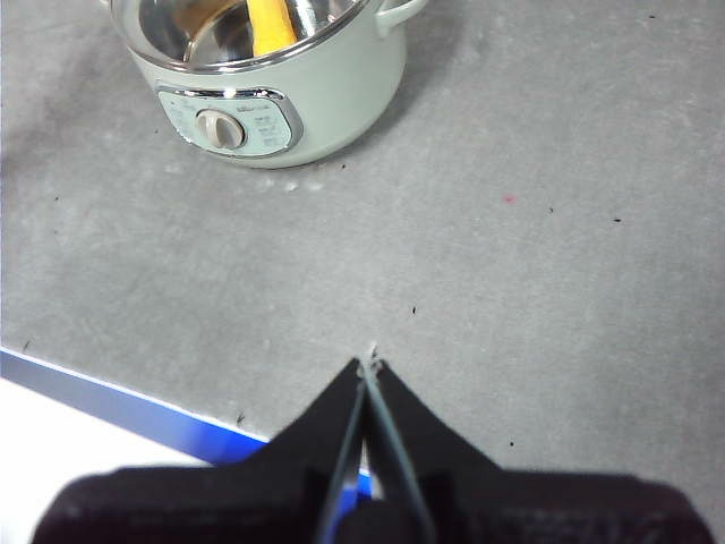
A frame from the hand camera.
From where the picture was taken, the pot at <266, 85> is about 0.39 meters away.
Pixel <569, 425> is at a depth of 0.36 meters.
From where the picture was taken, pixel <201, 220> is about 0.48 meters away.
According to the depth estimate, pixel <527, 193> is 0.45 meters from the camera.
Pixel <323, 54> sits 0.38 meters from the camera.
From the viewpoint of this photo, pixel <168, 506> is 0.05 meters away.
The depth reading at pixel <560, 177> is 0.45 meters.
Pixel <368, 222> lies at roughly 0.46 meters from the camera.
